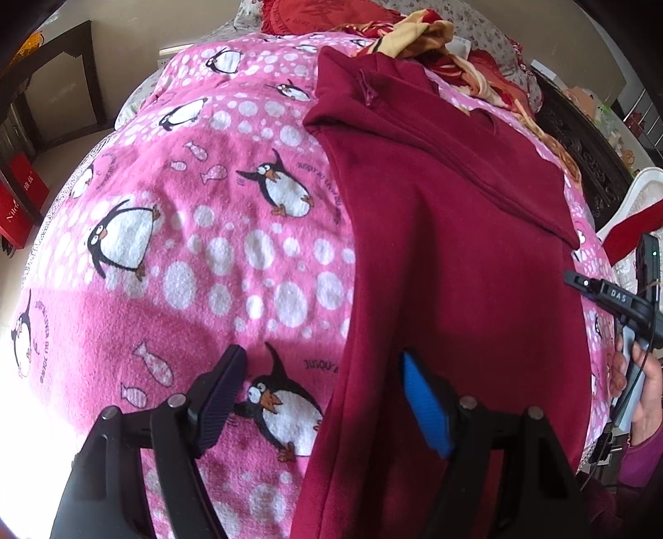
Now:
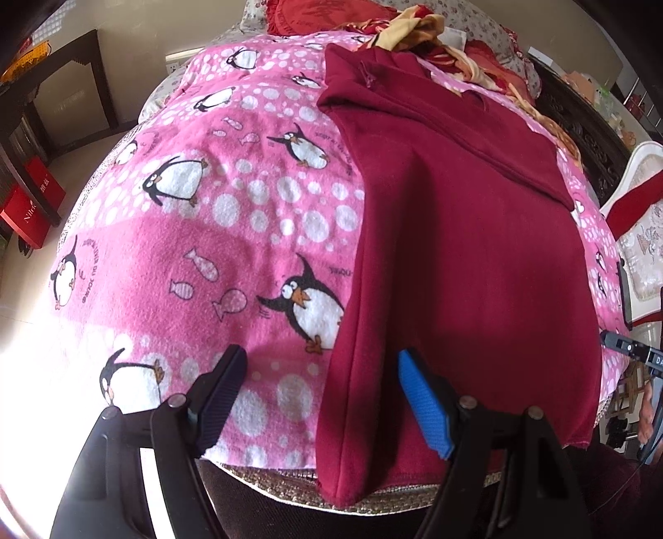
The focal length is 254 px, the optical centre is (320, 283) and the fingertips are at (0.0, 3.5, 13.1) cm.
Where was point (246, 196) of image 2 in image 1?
[204, 263]
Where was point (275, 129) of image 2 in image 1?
[248, 158]
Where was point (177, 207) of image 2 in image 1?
[122, 282]
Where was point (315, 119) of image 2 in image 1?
[300, 143]
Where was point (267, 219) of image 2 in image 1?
[229, 297]
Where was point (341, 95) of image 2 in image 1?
[334, 116]
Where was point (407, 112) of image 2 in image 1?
[412, 139]
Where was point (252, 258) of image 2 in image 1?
[213, 353]
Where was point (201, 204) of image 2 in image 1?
[149, 276]
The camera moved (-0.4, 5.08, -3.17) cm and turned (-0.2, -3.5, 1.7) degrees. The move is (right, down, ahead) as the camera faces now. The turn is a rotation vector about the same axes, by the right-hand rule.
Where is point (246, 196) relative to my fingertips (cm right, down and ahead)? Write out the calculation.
Same point in image 1: (204, 263)
Lens distortion: too large to triangulate
Depth by eye ≈ 16.3 cm
Right of the camera ≈ -5.1 cm
Down from the camera ≈ -6.0 cm
Offset = (right, down, depth) − fingertips = (-5.1, -6.0, 16.3) − (0.0, 3.5, 13.1) = (-5.1, -9.5, 3.2) cm
Between the fingers? no
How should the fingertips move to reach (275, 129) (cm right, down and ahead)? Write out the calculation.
Same point in image 1: (248, 158)
Lens distortion: too large to triangulate
Depth by eye ≈ 19.8 cm
Right of the camera ≈ -4.1 cm
Down from the camera ≈ -14.1 cm
Offset = (right, down, depth) − fingertips = (-4.1, -14.1, 19.8) − (0.0, 3.5, 13.1) = (-4.1, -17.6, 6.7) cm
Between the fingers? no
